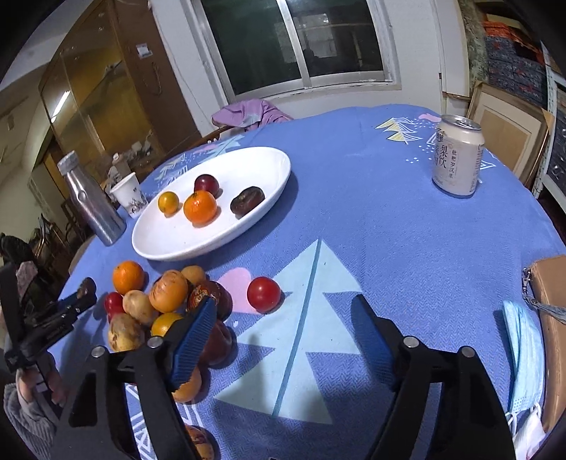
Test: the red tomato at (264, 293) width greater than 1.1 cm? Yes or no? Yes
From the camera, how far is the drink can (cm)? Number only. 16.8
Roughly how far is the red tomato at (264, 293) from the white oval dish at (158, 237) in the actual scene (cm)? Number only. 22.1
The white oval dish and the red tomato at (264, 293): which one is nearer to the camera? red tomato
